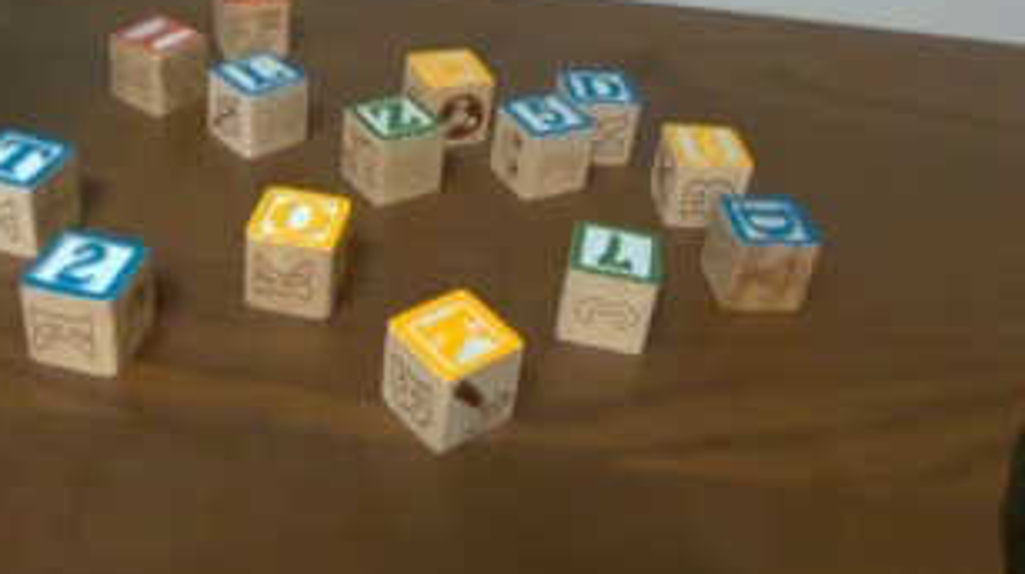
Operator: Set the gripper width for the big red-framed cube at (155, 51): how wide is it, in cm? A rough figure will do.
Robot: 4
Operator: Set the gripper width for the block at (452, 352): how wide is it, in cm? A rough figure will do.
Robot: 4
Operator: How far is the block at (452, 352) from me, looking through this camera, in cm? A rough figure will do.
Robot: 31
